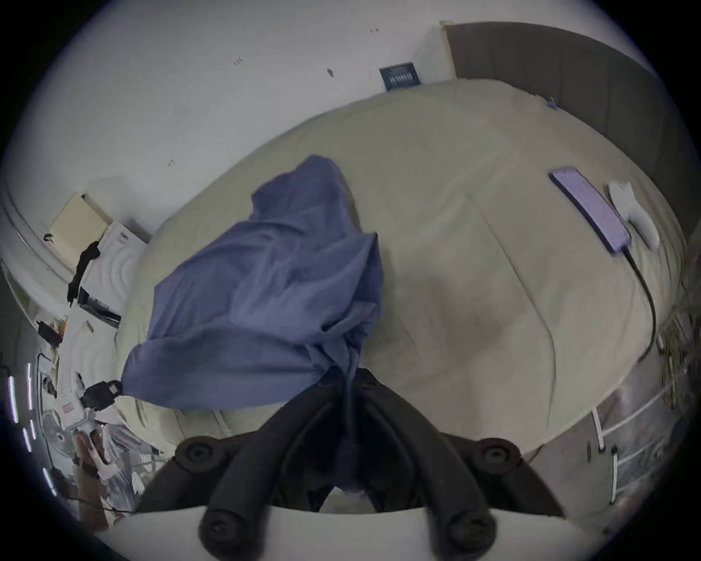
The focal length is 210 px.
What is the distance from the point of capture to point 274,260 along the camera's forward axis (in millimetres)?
263

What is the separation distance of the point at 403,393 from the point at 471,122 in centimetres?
50.0

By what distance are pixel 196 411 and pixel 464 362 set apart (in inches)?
14.08

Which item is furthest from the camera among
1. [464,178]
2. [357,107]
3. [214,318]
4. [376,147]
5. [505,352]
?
[357,107]

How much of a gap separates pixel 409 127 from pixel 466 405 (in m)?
0.501

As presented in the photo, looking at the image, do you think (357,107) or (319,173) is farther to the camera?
(357,107)

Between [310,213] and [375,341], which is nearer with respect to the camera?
[375,341]

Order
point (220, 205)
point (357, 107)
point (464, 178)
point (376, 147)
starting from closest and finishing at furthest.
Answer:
1. point (464, 178)
2. point (376, 147)
3. point (220, 205)
4. point (357, 107)

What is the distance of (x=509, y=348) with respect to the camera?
14.1 cm

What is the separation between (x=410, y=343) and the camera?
17.8 centimetres

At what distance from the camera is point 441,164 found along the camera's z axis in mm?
273

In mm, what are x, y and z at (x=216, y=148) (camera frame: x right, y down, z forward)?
(-699, -688, 788)

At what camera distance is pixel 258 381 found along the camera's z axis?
0.195 metres

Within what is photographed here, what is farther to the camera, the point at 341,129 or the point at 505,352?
the point at 341,129

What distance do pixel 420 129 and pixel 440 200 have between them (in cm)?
24.6

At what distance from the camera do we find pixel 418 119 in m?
0.378

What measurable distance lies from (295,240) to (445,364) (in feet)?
0.742

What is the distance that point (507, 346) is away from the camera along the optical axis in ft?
0.468

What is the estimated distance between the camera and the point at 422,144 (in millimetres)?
315

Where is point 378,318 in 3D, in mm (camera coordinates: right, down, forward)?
(27, 36, 197)

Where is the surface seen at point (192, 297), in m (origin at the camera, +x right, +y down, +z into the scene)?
(-0.308, 0.032, 0.328)

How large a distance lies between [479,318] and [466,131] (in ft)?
1.199

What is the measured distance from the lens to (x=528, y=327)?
141mm
